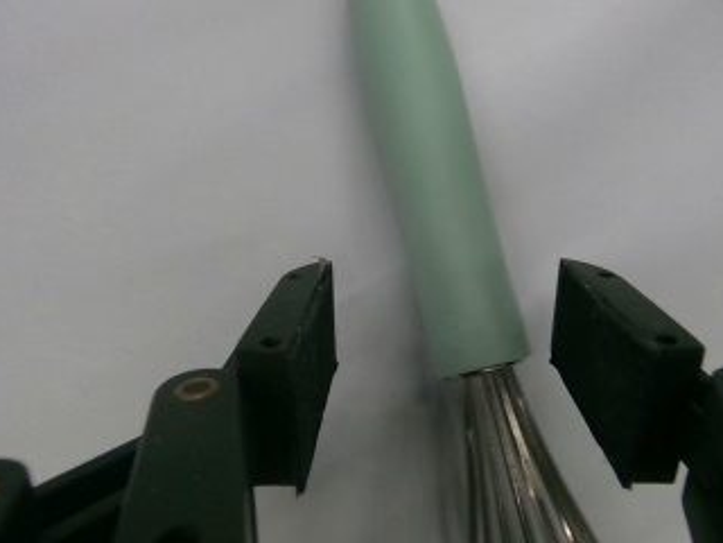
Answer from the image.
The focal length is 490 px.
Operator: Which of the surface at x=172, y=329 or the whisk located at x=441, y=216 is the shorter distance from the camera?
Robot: the whisk located at x=441, y=216
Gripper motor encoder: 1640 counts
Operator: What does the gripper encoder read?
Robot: 1640 counts
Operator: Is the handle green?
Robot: Yes, it's pale green.
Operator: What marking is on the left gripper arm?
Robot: A brass-coloured ring
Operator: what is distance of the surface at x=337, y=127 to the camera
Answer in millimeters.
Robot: 137 millimeters
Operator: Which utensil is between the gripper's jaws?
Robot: Whisk
